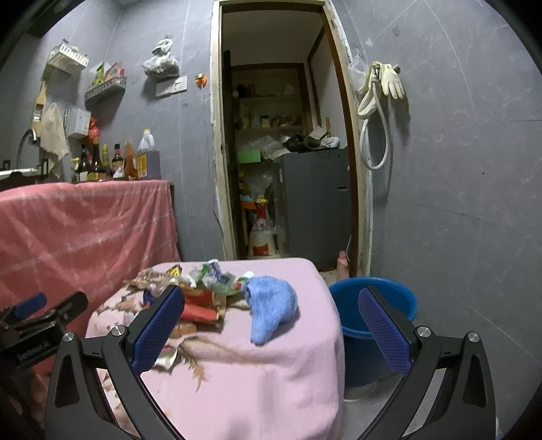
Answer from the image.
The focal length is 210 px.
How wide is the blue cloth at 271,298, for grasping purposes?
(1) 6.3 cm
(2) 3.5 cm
(1) 6.3 cm
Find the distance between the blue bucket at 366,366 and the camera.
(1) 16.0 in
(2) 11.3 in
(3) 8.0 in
(1) 16.0 in
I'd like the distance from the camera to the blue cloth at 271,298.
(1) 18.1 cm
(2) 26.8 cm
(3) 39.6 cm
(2) 26.8 cm
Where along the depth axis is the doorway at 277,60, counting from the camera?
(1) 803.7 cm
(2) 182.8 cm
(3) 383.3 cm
(2) 182.8 cm
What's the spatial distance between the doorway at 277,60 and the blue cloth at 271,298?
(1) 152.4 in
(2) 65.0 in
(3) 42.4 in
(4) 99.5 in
(4) 99.5 in
